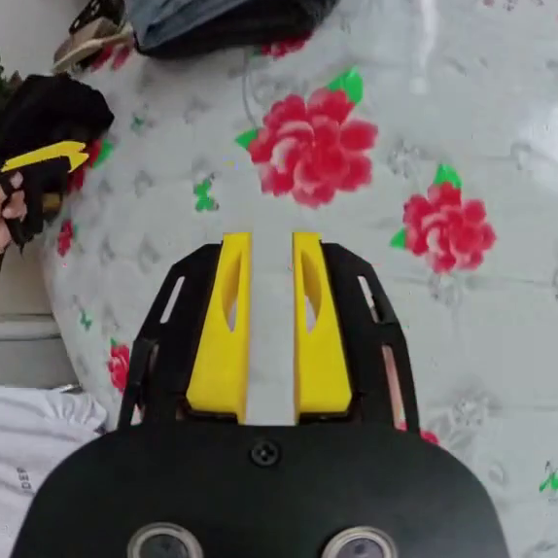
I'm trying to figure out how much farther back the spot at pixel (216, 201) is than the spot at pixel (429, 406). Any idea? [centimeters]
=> 10.6 cm
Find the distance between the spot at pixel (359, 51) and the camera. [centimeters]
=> 25.3 cm
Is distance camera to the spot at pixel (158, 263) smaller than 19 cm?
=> no
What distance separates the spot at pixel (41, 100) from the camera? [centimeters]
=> 32.2 cm
